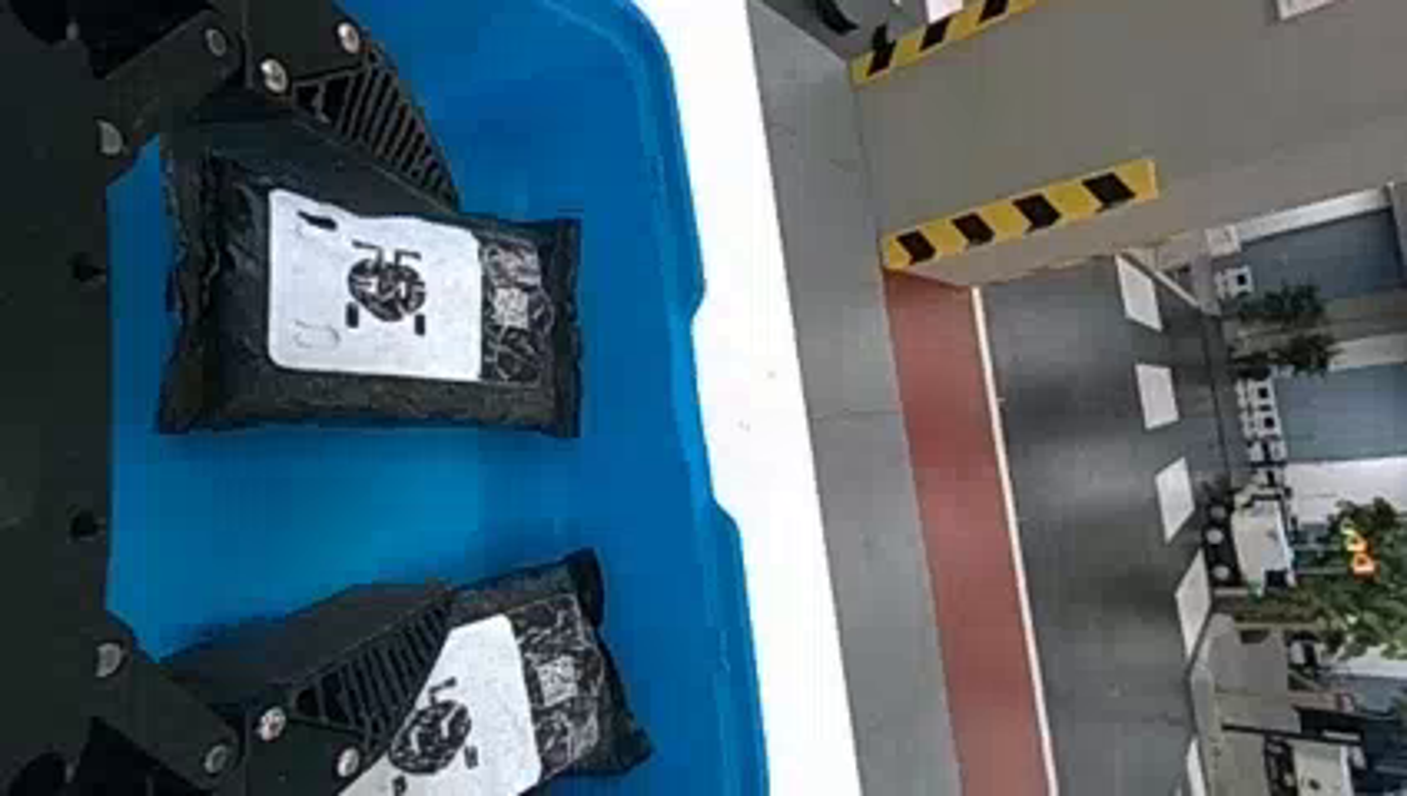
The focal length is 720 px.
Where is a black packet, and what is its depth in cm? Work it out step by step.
Location: (383, 349)
Opposite edges: (178, 270), (573, 273)
Apparent size = √((573 - 178)² + (273 - 270)²) = 395 px
Real size ≈ 13.0 cm
Distance from the camera = focal length × real size / apparent size = 720 × 13.0 / 395 = 23.7 cm
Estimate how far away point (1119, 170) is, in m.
1.90
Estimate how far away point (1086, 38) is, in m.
1.95
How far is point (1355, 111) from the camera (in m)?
1.61
